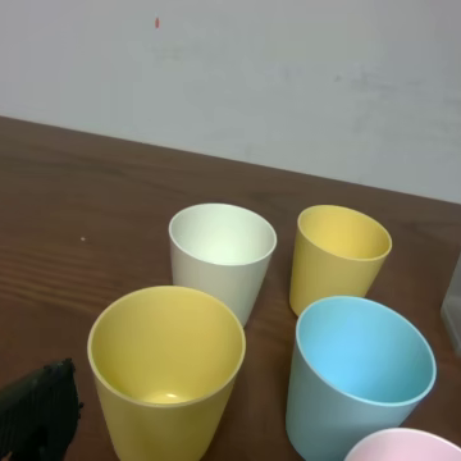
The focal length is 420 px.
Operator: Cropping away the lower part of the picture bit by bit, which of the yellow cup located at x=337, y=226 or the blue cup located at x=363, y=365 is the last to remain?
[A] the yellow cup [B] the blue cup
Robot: [A]
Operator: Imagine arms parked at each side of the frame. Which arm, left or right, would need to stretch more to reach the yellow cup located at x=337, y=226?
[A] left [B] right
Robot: [A]
